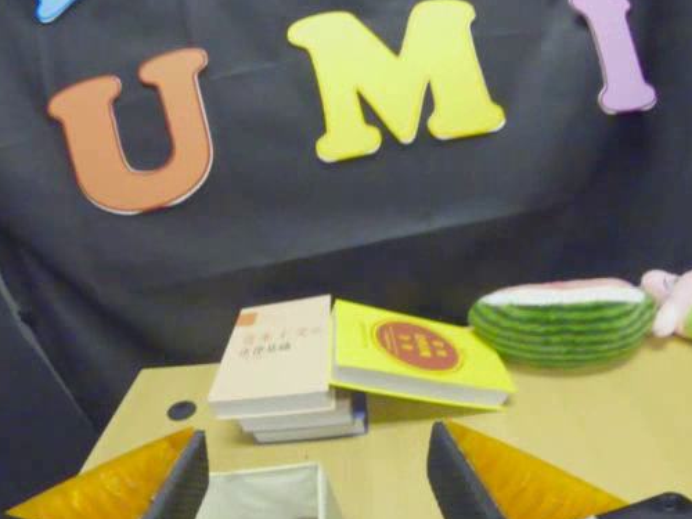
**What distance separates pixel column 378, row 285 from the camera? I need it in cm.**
90.2 cm.

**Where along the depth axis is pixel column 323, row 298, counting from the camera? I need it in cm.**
83.4 cm.

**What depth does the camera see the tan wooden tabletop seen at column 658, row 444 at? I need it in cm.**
44.9 cm.

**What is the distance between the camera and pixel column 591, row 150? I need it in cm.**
81.3 cm.

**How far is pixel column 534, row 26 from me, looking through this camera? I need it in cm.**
72.4 cm.

